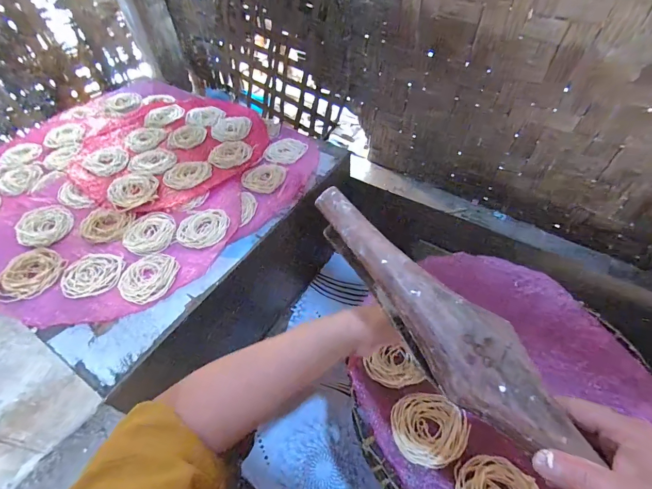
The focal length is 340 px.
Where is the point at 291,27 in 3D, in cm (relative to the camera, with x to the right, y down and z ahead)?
(-7.3, -45.3, 72.1)

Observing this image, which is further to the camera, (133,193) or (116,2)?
(116,2)

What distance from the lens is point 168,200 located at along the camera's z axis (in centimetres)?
55.1

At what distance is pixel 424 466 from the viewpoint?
348 mm

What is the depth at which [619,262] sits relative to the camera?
25.27 inches

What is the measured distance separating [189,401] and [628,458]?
32.4cm

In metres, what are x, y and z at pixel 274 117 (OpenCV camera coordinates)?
(-0.126, -0.312, 0.849)

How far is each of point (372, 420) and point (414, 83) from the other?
0.595 meters

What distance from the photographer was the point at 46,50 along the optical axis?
83.0cm

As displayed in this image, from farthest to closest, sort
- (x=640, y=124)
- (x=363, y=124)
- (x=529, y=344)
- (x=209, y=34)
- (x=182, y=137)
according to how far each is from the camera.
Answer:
1. (x=209, y=34)
2. (x=363, y=124)
3. (x=182, y=137)
4. (x=640, y=124)
5. (x=529, y=344)

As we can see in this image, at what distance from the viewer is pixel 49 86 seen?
2.834 ft

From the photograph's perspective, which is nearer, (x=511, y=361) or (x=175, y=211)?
(x=511, y=361)

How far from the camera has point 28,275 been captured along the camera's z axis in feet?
1.531

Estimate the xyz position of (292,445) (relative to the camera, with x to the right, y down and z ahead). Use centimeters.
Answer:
(-5.4, 31.9, 54.7)

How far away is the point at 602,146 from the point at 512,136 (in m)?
0.131

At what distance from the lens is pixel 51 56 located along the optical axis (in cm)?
84.2

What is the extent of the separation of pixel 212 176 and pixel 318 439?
1.533 ft

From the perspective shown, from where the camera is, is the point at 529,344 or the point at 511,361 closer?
the point at 511,361

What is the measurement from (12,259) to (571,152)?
2.865ft

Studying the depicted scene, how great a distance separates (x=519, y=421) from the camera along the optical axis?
0.225 m

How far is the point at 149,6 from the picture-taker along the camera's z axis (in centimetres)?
87.5

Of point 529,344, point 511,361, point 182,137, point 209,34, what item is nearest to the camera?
point 511,361

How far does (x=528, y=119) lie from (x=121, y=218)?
0.683m
